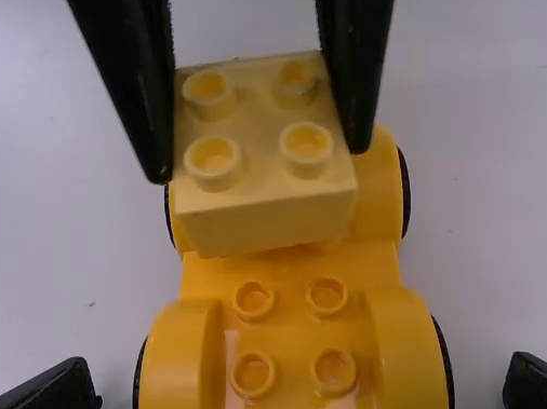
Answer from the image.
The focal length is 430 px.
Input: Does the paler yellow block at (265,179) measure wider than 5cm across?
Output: no
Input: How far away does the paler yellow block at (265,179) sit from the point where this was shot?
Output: I'd estimate 7.5cm.
